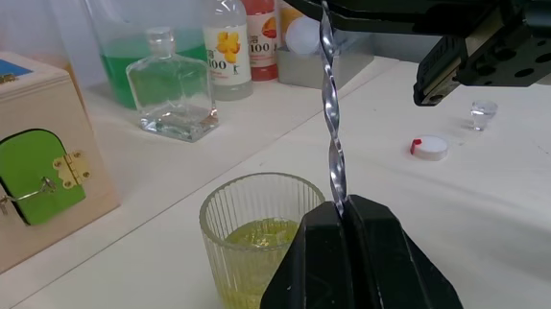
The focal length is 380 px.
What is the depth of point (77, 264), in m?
0.298
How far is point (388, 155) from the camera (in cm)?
41.1
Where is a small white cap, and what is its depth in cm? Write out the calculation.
Position in the image: (427, 147)
Opposite edges: (410, 148), (447, 148)
Apparent size = 447 - 410 = 37 px
Actual size ≈ 3.9 cm
Depth = focal length × actual size / apparent size = 380 × 3.9 / 37 = 40.1 cm
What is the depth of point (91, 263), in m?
0.300
